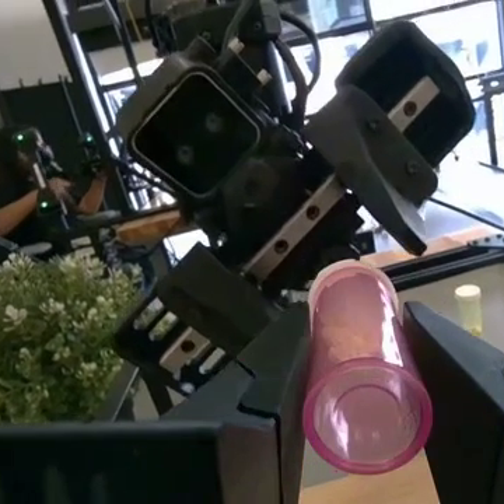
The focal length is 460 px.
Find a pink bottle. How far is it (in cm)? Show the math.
Location: (368, 405)
Edge pixels: (311, 367), (413, 367)
Size in pixels = 413 − 311 = 102 px
Physical size ≈ 1.8 cm
Distance from the camera = focal length × physical size / size in pixels = 460 × 1.8 / 102 = 8.1 cm
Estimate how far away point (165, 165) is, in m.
0.192
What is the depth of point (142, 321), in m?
0.204
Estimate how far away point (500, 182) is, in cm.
432.2
